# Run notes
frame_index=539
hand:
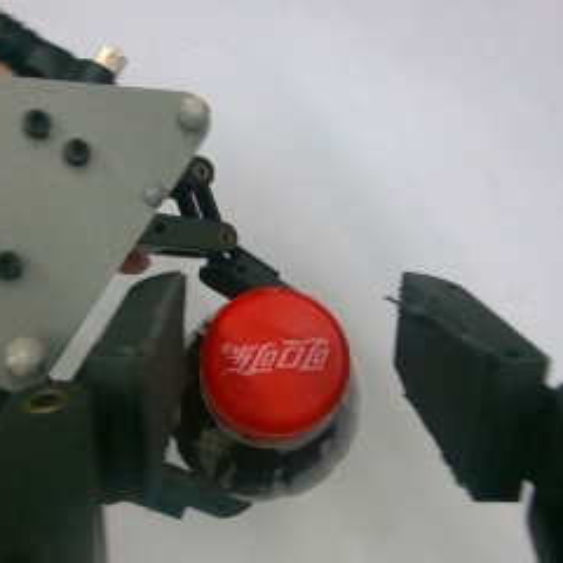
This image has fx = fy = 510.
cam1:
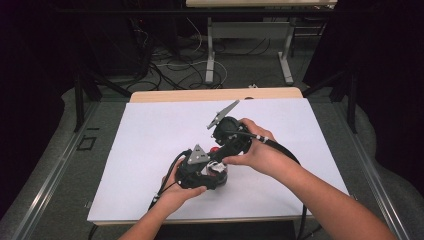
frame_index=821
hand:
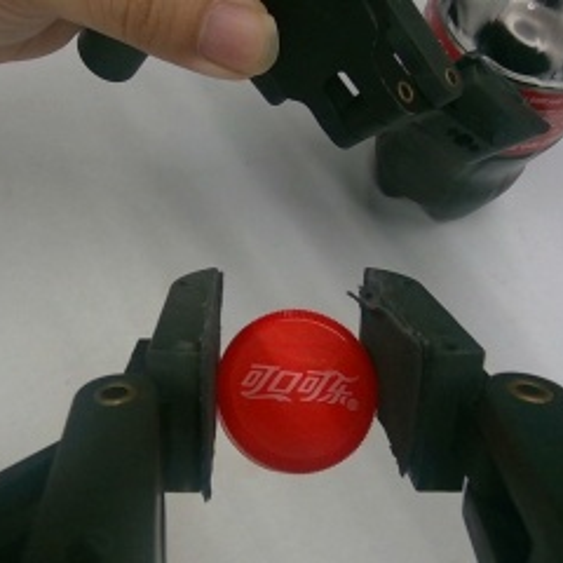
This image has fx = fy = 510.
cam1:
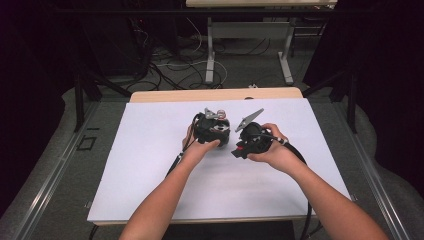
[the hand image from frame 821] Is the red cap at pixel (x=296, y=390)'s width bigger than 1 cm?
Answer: yes
